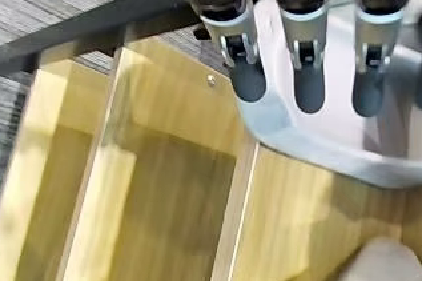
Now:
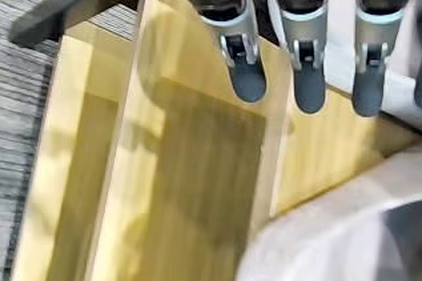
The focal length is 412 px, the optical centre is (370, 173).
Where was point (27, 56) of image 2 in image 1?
out of view
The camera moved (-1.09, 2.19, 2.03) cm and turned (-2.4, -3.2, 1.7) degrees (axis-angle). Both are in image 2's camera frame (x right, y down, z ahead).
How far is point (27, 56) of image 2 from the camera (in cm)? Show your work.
Same point in image 1: out of view, so can't triangulate
Estimated depth ≈ 44.6 cm
